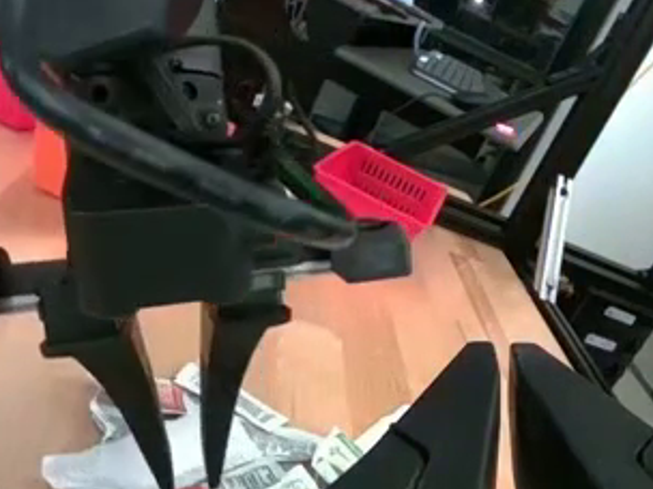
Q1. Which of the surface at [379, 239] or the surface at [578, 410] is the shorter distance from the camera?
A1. The surface at [578, 410] is the nearer one.

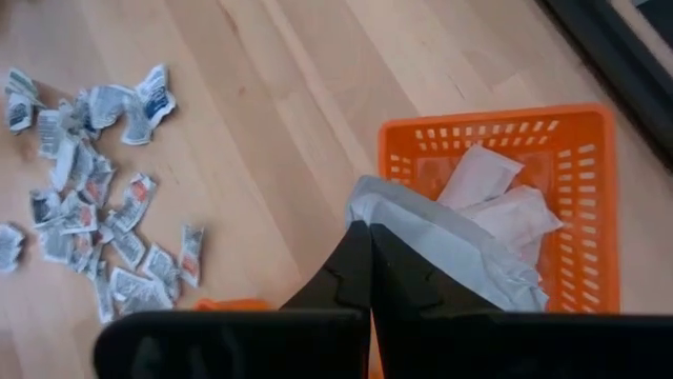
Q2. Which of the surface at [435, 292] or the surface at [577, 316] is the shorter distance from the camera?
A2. The surface at [577, 316] is the nearer one.

